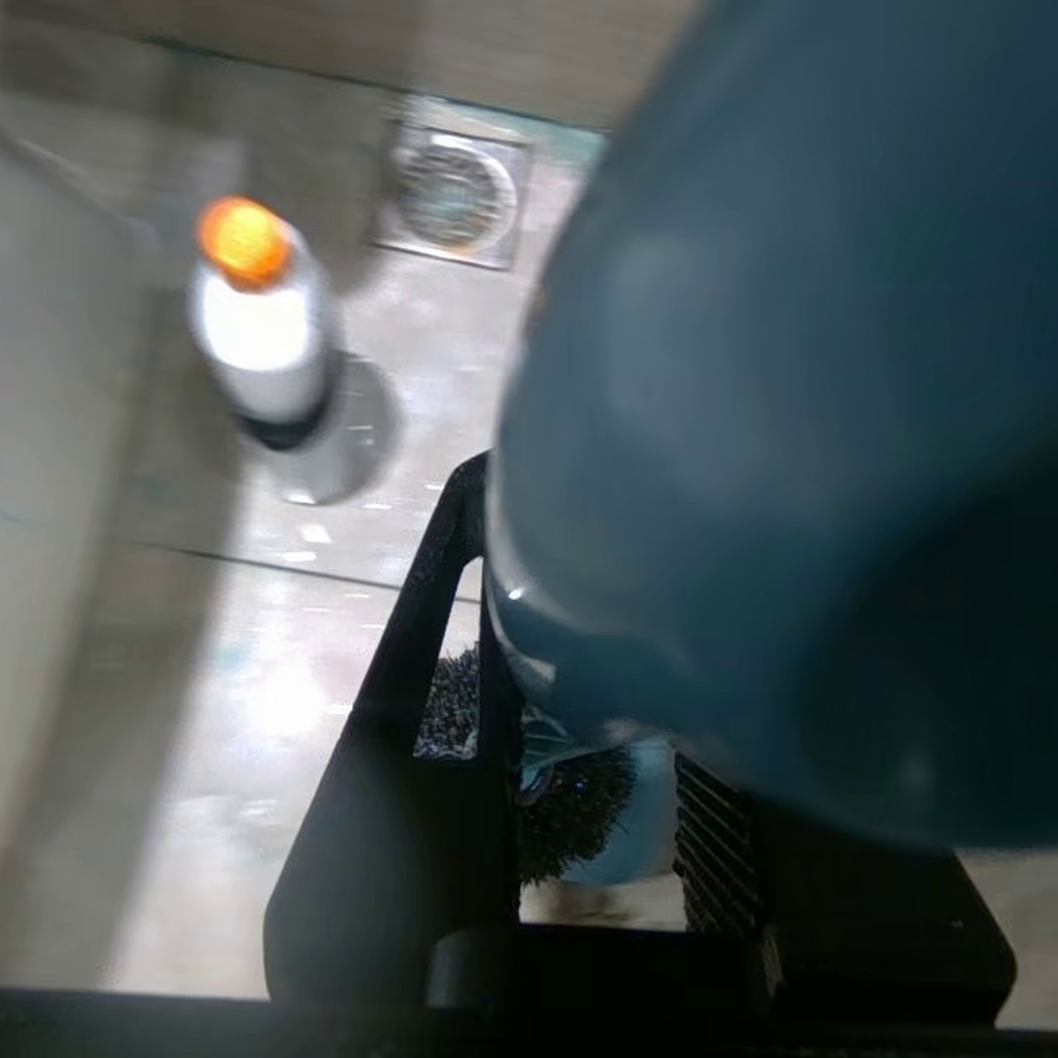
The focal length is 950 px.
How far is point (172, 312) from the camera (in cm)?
63.5
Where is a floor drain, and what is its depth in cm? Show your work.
Location: (459, 174)
Opposite edges: (385, 185), (518, 207)
Apparent span = √((518 - 385)² + (207 - 185)²) = 135 px
Physical span ≈ 9.6 cm
Distance from the camera = focal length × physical span / apparent span = 950 × 9.6 / 135 = 67.6 cm
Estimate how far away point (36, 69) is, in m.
0.658
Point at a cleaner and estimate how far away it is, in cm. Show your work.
Location: (263, 328)
Opposite edges: (208, 362), (332, 339)
Apparent span = √((332 - 208)² + (362 - 339)²) = 126 px
Physical span ≈ 5.6 cm
Distance from the camera = focal length × physical span / apparent span = 950 × 5.6 / 126 = 42.2 cm
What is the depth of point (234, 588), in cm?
60.9
